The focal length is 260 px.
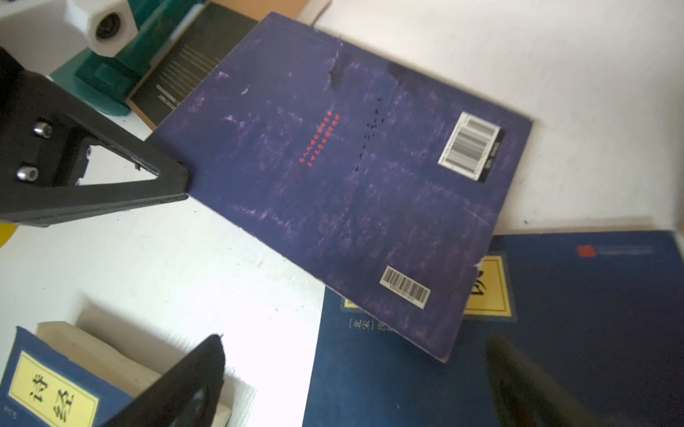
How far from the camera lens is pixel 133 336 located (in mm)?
223

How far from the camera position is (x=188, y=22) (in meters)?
0.305

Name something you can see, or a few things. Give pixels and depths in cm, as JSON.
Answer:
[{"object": "purple book", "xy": [352, 176], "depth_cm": 16.0}]

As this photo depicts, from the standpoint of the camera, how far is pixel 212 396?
92 mm

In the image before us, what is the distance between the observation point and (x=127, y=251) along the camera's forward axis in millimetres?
251

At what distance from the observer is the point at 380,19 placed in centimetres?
23.4

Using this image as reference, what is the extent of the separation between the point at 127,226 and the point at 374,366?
26.6 cm

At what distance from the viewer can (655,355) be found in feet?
0.357

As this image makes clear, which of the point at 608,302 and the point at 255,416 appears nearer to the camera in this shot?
the point at 608,302

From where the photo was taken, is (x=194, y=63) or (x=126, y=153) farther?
(x=194, y=63)

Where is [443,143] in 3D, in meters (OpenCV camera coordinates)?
(0.065, -0.041, 0.160)

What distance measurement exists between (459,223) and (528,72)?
12.6 centimetres

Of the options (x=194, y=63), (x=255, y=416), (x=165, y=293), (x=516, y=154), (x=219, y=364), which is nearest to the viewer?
(x=219, y=364)

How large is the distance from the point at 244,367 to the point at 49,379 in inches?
5.64

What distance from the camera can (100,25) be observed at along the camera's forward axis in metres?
0.152

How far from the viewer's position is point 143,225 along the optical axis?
25.4 centimetres

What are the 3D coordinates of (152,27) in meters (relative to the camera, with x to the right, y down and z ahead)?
(-0.210, -0.193, 0.286)
